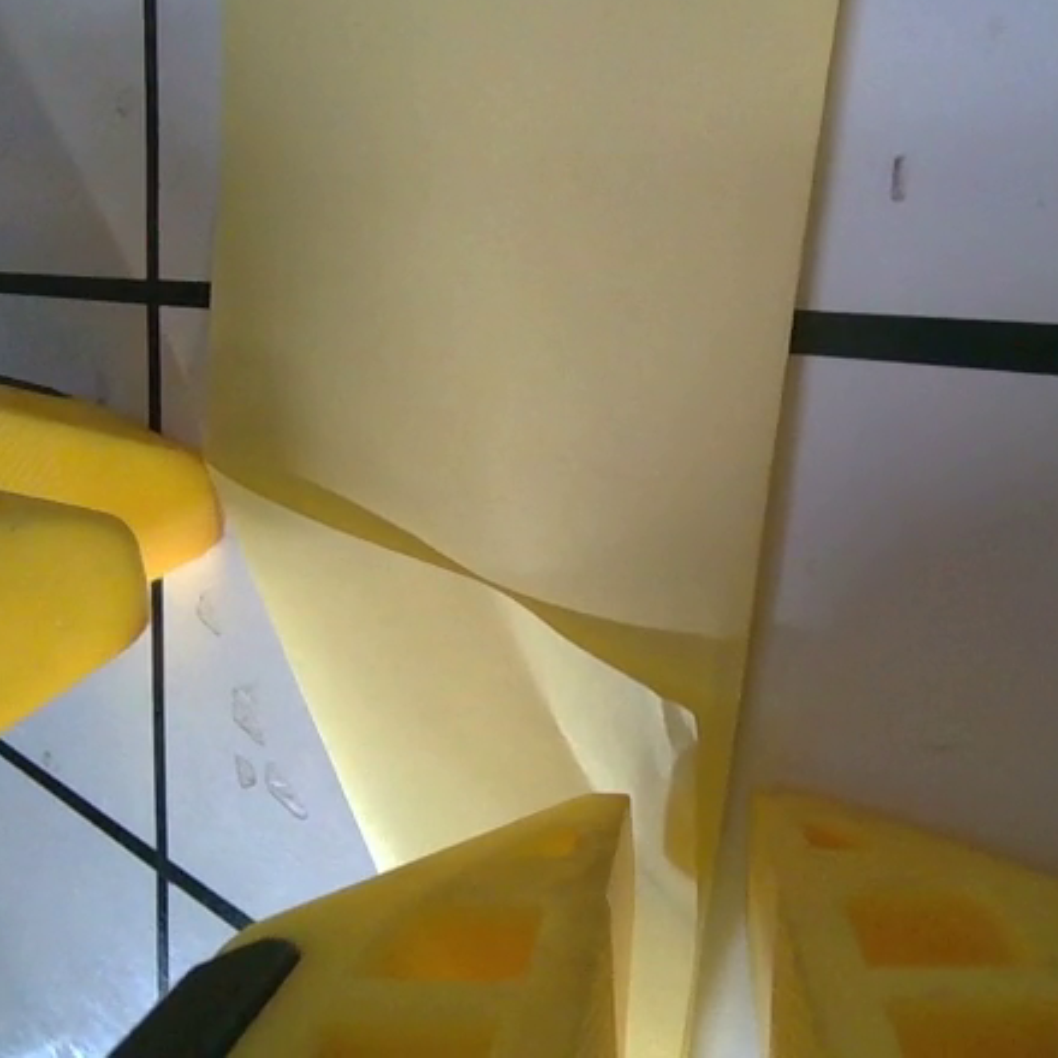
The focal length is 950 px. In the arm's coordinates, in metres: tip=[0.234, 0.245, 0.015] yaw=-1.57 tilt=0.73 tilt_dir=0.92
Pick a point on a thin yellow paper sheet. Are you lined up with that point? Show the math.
Thin yellow paper sheet: at (525, 241)
Spot straight below the gripper: (714, 826)
Error right in the picture ≈ -0.022 m
Error up in the picture ≈ 0.062 m
Picture right, in the arm's axes = (cos(yaw), sin(yaw)) = (cos(-1.57), sin(-1.57)) = (0.001, -1.000)
Picture up, in the arm's axes = (-sin(yaw), cos(yaw)) = (1.000, 0.001)
Move = error right × picture right + error up × picture up = -0.022 × (0.001, -1.000) + 0.062 × (1.000, 0.001) = (0.062, 0.022) m
Goal = tip + move = (0.234, 0.245) + (0.062, 0.022) = (0.296, 0.267) m
Distance to move = √(0.062² + 0.022²) = 0.066 m
Lined up (within 0.02 m)? 0.066 ≥ 0.02, so no
